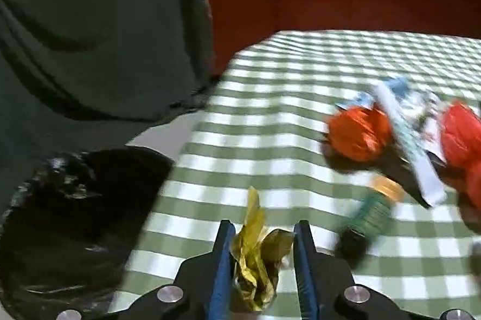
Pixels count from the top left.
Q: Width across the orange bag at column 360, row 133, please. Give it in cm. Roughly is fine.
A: Approximately 5 centimeters.
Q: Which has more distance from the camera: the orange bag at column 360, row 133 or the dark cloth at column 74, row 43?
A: The dark cloth, by depth.
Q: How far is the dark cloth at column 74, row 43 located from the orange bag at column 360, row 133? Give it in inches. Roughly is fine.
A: Around 49 inches.
